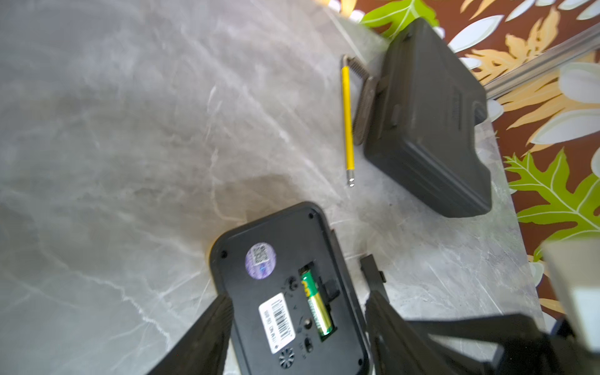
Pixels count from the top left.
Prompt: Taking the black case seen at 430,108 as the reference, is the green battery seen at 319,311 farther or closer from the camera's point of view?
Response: closer

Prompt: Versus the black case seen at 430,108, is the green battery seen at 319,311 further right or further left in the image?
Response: left

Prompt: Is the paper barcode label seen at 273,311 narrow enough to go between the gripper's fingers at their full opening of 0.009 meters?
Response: no

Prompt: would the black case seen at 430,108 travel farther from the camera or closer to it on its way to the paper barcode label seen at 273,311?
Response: closer

